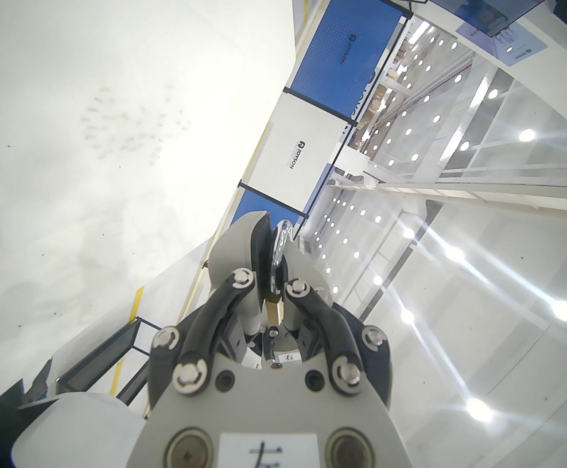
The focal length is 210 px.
Give me the depth of point (374,8).
About 239cm

Looking at this photo, would you say point (153,287) is nearer to the camera than point (259,196)? Yes or no?
Yes

From point (96,171), how far is point (374,8)?
About 379cm

How far back from the lens is point (424,194)?
About 800cm

Point (388,254) to point (153,287), how far?
About 865cm

